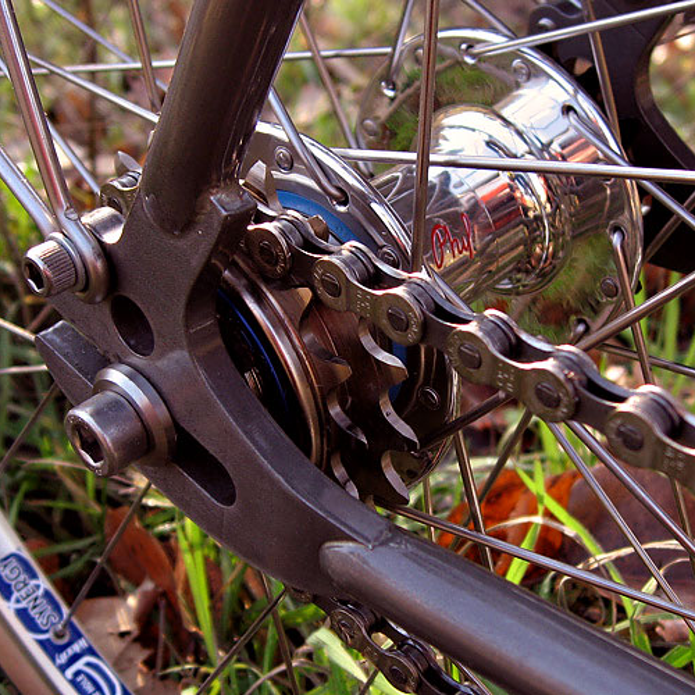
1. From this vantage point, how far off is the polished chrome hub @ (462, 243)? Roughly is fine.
331mm
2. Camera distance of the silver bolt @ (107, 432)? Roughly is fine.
287mm
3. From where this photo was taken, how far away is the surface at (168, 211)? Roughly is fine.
280mm
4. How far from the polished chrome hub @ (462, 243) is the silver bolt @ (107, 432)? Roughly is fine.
84mm
